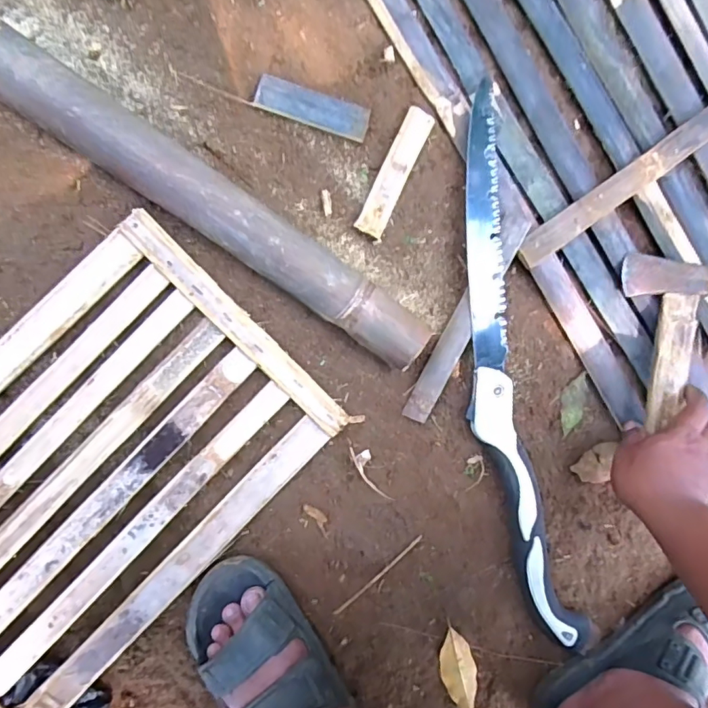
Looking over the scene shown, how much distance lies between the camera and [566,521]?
0.562m

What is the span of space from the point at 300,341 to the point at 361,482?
164mm

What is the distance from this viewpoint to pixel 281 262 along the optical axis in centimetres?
47.0

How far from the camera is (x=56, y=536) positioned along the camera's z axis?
17.86 inches

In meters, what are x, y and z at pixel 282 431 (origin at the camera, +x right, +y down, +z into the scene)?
(-0.076, 0.084, 0.516)

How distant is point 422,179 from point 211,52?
0.240 metres

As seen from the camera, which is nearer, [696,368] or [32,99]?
[32,99]

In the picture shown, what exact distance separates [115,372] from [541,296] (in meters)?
0.453

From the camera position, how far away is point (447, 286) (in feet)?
1.808

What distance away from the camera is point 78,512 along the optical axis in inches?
17.99

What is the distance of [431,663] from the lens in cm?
54.0

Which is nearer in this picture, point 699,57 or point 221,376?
point 221,376

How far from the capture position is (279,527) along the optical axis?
51.1 cm

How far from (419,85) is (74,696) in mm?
700

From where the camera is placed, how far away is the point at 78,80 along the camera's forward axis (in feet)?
1.474

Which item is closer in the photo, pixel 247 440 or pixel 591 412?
pixel 247 440

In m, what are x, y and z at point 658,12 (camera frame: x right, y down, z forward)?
(0.312, -0.347, 0.584)

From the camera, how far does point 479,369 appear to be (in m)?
0.525

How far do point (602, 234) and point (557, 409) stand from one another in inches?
7.50

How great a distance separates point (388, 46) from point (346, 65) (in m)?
0.043

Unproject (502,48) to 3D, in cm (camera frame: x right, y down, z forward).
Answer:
(14.6, -29.8, 54.7)
